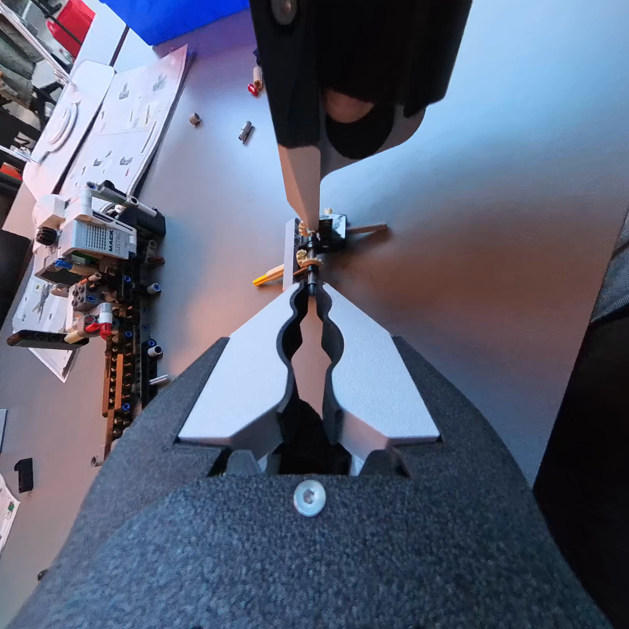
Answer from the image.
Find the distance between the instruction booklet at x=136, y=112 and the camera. Roughly 31.9 centimeters.
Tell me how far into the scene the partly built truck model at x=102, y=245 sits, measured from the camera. 19.4 centimeters or so.
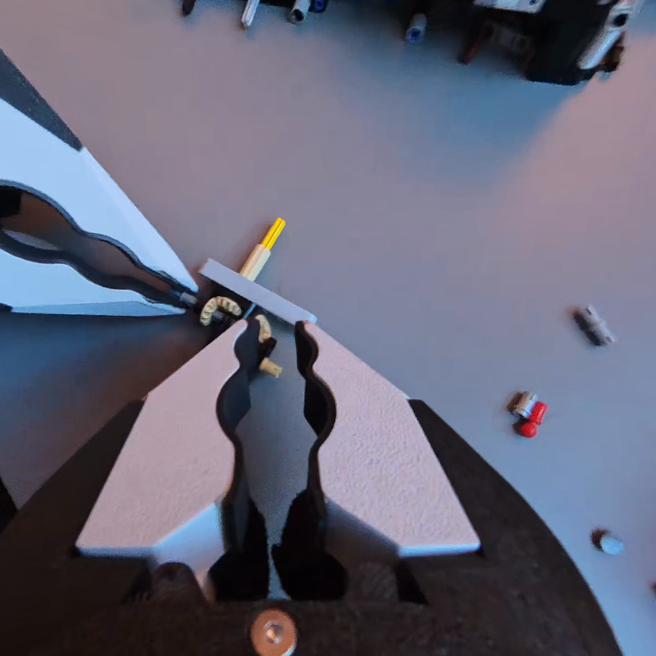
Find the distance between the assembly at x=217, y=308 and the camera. Roughly 16.4 centimeters.
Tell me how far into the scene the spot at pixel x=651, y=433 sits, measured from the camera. 16.3 centimeters or so.
